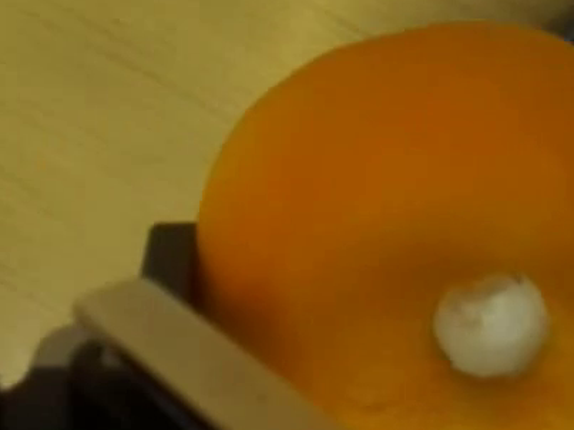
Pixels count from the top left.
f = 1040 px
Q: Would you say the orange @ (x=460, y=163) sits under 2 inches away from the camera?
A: No
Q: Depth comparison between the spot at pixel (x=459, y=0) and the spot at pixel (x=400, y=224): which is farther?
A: The spot at pixel (x=459, y=0)
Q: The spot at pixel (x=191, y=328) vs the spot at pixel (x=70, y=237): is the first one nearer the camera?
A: Yes
